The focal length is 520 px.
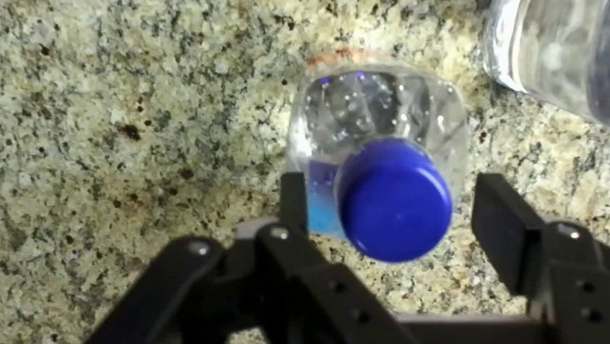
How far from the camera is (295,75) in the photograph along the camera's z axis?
0.304 meters

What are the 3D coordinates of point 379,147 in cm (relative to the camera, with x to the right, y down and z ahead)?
(2.1, -0.7, 14.3)

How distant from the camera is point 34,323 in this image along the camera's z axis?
356 mm

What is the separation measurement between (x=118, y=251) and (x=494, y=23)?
0.266 metres

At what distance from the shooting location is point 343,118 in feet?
0.566

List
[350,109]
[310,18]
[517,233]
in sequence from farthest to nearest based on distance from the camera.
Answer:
[310,18] → [350,109] → [517,233]

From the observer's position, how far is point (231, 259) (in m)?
0.121

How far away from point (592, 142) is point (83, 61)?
1.011 ft

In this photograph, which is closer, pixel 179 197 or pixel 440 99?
pixel 440 99

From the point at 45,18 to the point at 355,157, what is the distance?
0.787 ft

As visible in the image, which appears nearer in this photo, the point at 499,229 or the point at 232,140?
the point at 499,229

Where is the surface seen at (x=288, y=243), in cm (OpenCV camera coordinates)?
(-0.4, 1.6, 12.0)

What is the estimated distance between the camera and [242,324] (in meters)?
0.120

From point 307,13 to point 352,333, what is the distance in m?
0.240

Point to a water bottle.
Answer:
(372,105)

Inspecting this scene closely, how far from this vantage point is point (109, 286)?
13.65 inches

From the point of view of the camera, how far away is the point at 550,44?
19.8 centimetres

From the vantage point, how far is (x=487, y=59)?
0.284 metres
